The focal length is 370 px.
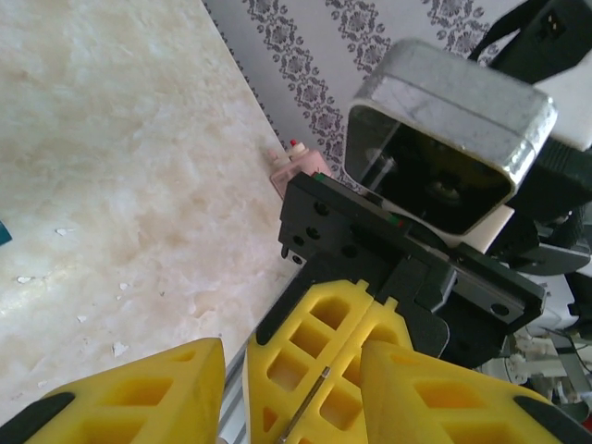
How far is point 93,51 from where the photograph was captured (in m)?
0.410

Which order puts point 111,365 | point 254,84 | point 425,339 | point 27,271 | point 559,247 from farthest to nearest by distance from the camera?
point 254,84, point 111,365, point 27,271, point 559,247, point 425,339

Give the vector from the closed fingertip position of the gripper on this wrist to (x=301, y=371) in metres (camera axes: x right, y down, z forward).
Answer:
(0.003, 0.012, 0.020)

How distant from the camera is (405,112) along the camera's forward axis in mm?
79

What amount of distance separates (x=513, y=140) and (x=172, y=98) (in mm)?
486

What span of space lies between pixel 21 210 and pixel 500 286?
344mm

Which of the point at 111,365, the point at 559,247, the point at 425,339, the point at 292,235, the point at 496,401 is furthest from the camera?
the point at 111,365

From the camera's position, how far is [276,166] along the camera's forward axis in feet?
2.052

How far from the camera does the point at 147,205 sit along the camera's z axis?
0.400 meters

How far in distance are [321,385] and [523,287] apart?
0.080 m

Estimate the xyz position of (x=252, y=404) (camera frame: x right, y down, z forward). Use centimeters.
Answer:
(-1.1, 5.4, 10.9)

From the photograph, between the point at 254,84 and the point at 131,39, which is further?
the point at 254,84

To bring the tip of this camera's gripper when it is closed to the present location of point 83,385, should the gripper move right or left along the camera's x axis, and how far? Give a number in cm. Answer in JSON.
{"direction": "left", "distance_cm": 3.9}

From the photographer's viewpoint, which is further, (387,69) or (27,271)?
(27,271)

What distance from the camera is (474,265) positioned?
13.3cm

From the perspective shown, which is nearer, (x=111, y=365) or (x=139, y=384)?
(x=139, y=384)

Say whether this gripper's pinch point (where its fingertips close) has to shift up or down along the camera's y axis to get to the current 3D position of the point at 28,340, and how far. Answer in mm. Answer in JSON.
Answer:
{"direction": "down", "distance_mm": 54}

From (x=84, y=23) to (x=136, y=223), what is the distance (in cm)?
24.3

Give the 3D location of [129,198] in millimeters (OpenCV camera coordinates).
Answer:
(-170, -28, 384)

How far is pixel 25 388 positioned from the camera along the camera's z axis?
0.262 metres

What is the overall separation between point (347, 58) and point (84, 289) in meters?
0.555

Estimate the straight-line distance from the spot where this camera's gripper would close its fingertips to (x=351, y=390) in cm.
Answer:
2.8

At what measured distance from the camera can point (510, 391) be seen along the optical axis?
0.066m

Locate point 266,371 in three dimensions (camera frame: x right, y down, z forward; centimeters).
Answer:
(-0.7, 4.5, 11.2)

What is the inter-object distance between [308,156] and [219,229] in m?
0.194

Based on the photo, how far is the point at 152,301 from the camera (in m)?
0.367

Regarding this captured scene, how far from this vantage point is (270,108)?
0.733 metres
